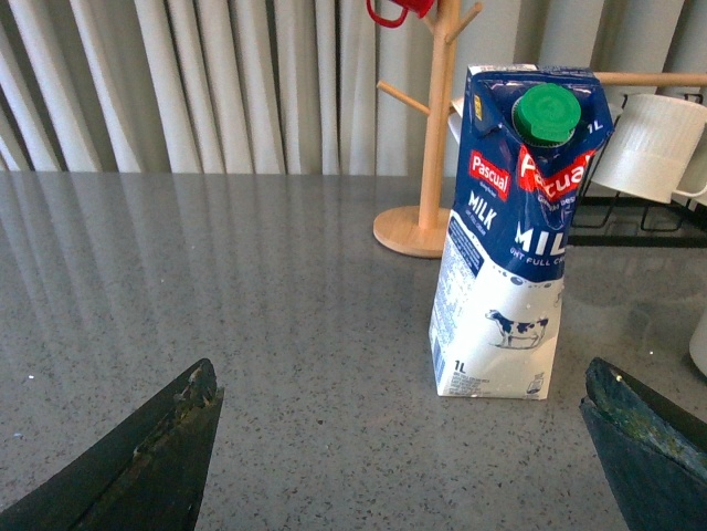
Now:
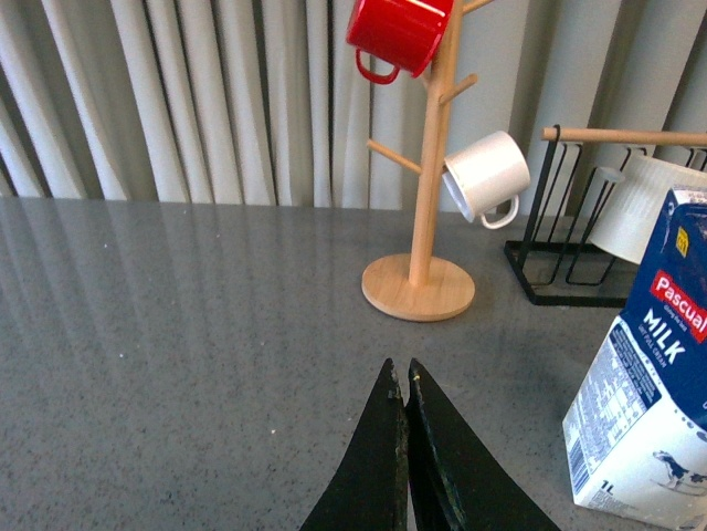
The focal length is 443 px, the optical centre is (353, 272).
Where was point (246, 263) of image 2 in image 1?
[261, 218]
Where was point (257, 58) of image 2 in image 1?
[267, 26]
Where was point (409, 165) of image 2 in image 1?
[416, 105]
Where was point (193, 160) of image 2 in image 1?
[206, 130]
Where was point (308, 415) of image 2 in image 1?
[329, 329]
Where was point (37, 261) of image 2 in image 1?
[58, 220]
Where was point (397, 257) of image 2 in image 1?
[406, 208]
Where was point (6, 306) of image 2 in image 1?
[33, 254]
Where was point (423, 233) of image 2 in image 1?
[432, 175]
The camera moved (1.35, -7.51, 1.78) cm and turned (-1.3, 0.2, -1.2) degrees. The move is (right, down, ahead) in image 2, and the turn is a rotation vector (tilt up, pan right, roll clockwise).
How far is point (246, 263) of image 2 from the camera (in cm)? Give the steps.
Same point in image 1: (261, 218)
Lens distortion: small
Without the rotation = (261, 218) rotated by (1.3, -0.2, 1.2) degrees = (260, 206)
Shift in y = 206 - 263 = -57 px
Pixels from centre = 206 - 272 = -66 px
Depth = (focal length * move down - pixels from centre * move ahead) / shift = (443 * (-7.51) - (-66) * 1.78) / (-57) = (-3326.93 - (-117.48)) / (-57) = -3209.45 / (-57) = 56.3 cm
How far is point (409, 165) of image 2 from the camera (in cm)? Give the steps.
Same point in image 1: (416, 105)
Lens distortion: small
Without the rotation = (416, 105) rotated by (1.3, -0.2, 1.2) degrees = (419, 95)
Shift in y = 95 - 165 = -70 px
Pixels from centre = 95 - 272 = -177 px
Depth = (focal length * move down - pixels from centre * move ahead) / shift = (443 * (-7.51) - (-177) * 1.78) / (-70) = (-3326.93 - (-315.06)) / (-70) = -3011.87 / (-70) = 43.0 cm
